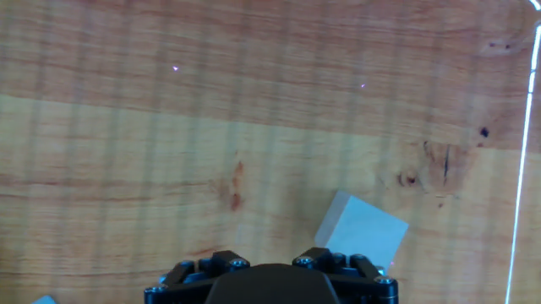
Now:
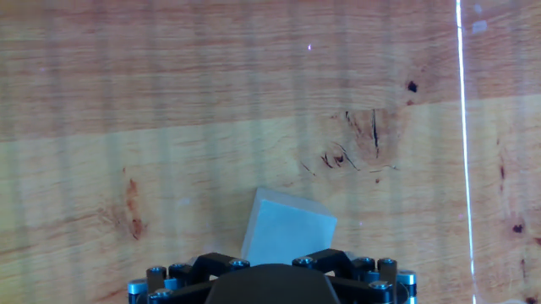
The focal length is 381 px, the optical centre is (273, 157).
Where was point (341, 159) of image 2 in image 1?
[413, 180]
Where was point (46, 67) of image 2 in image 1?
[195, 61]
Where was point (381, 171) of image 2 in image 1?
[445, 197]
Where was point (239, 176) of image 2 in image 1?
[325, 177]
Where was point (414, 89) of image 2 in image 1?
[486, 135]
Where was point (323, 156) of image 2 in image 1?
[398, 175]
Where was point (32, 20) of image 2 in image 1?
[193, 23]
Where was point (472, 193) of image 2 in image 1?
[519, 233]
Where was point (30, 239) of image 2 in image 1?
[151, 192]
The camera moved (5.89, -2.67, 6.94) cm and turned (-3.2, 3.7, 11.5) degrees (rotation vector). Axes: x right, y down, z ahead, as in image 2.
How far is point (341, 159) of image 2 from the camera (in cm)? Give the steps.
In image 1: (413, 180)
Lens distortion: small
With the camera's turn undone = (413, 180) rotated by (3.2, -3.7, -11.5) degrees = (385, 133)
Disparity in x = 385 - 341 = 44 px
Pixels from centre = 385 - 273 = 112 px
Depth = (focal length · move right - pixels from centre · move ahead) / disparity = (381 · 5.89 - 112 · 6.94) / 44 = (2244.09 - 777.28) / 44 = 1466.81 / 44 = 33.3 cm
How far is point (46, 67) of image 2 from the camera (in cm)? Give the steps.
In image 1: (195, 61)
Lens distortion: small
With the camera's turn undone = (195, 61) rotated by (3.2, -3.7, -11.5) degrees = (147, 57)
Disparity in x = 147 - 46 = 101 px
Pixels from centre = 147 - 273 = -126 px
Depth = (focal length · move right - pixels from centre · move ahead) / disparity = (381 · 5.89 - (-126) · 6.94) / 101 = (2244.09 - (-874.44)) / 101 = 3118.53 / 101 = 30.9 cm
